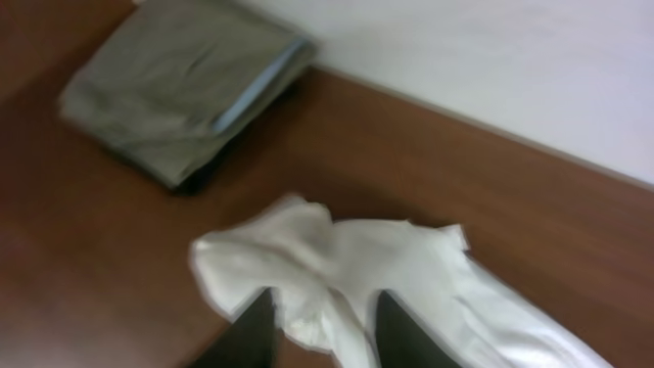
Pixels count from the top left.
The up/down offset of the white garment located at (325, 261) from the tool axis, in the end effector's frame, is 146 mm down.
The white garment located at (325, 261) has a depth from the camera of 345 mm.
